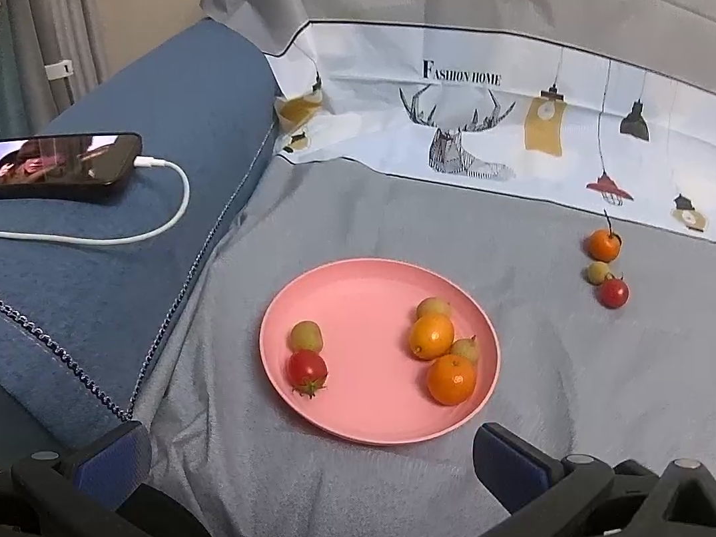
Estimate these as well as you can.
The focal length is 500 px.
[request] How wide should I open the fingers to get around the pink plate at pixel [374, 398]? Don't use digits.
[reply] Twenty centimetres.
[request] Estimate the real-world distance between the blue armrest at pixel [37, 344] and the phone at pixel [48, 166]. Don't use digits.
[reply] Fifteen centimetres.
